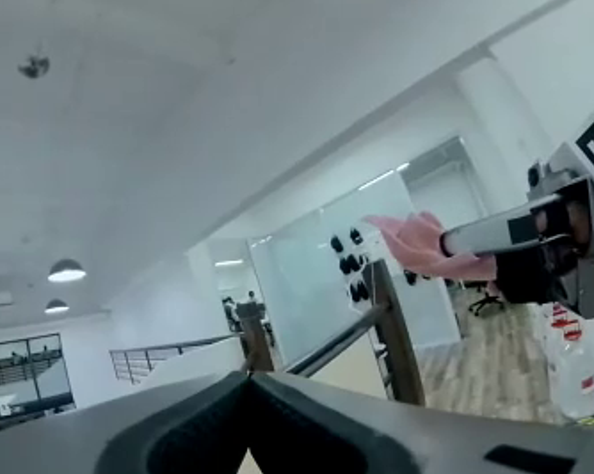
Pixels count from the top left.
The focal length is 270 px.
Could you check which is nearer to the camera, the surface at (180, 210) or the surface at (130, 196)?
The surface at (180, 210)
Could you check which is nearer to the camera, the surface at (18, 396) or the surface at (239, 382)?
The surface at (239, 382)
Could you check which is nearer to the camera, the surface at (413, 27) or the surface at (429, 343)?
The surface at (413, 27)
What is the distance between the camera and the surface at (272, 70)? Round it.
209 cm
How long would a straight line from the surface at (429, 343) to the surface at (180, 210) be? Round it.
362 cm
distance from the surface at (272, 70) to the surface at (413, 27)? Round it.
116 cm
